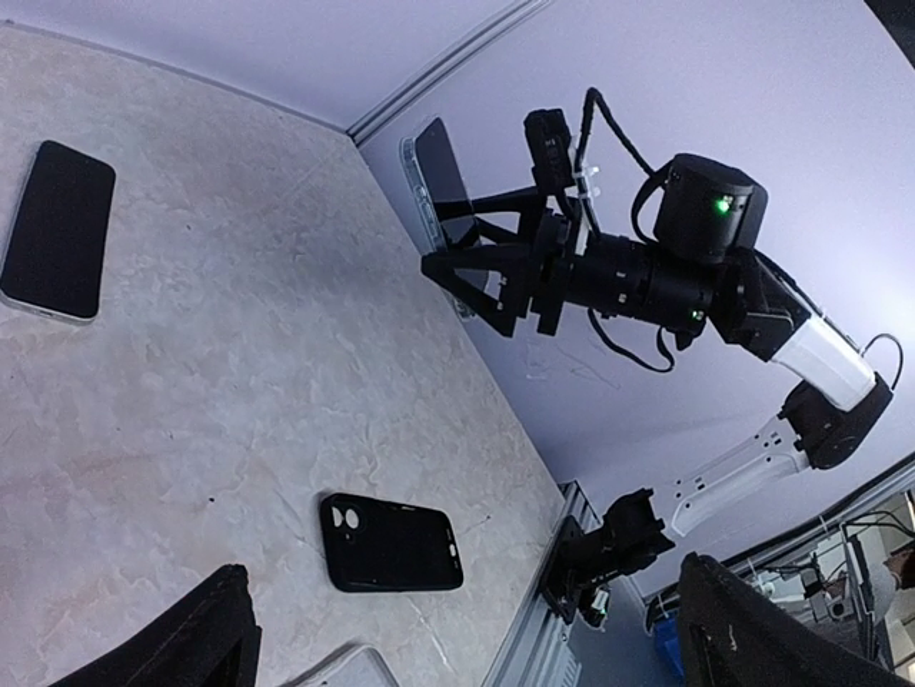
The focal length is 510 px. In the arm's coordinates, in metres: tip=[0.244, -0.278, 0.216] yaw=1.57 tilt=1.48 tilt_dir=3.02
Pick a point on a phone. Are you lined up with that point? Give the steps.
Phone: pixel (55, 249)
Spot straight below the gripper: (125, 677)
Offset right in the picture ≈ -0.166 m
Offset up in the picture ≈ 0.189 m
Picture right, in the arm's axes = (cos(yaw), sin(yaw)) = (cos(1.57), sin(1.57)) = (0.001, 1.000)
Picture up, in the arm's axes = (-sin(yaw), cos(yaw)) = (-1.000, 0.001)
Move = offset right × picture right + offset up × picture up = -0.166 × (0.001, 1.000) + 0.189 × (-1.000, 0.001) = (-0.189, -0.166) m
Goal = tip + move = (0.244, -0.278) + (-0.189, -0.166) = (0.055, -0.444) m
Distance to move = √((-0.189)² + (-0.166)²) = 0.252 m
Lined up (within 0.02 m)? 0.252 ≥ 0.02, so no
